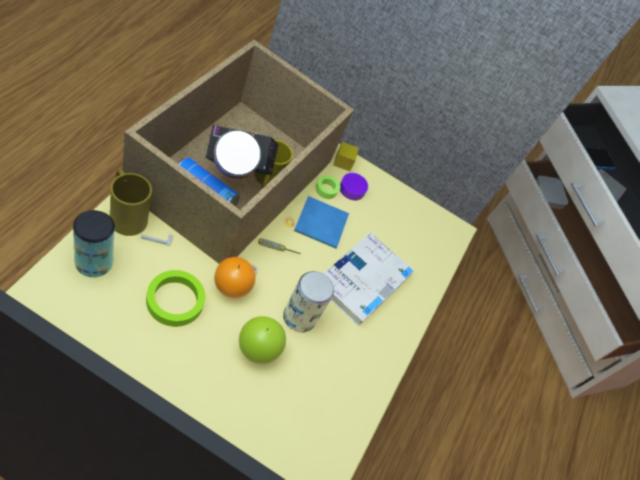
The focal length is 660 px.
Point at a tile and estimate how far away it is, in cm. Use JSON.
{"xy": [321, 222], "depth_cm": 137.9}
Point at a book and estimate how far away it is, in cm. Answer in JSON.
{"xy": [366, 278], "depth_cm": 131.5}
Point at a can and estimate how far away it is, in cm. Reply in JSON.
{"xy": [237, 154], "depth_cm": 121.1}
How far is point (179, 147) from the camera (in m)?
1.378
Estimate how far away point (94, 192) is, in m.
2.045
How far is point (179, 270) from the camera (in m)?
1.209
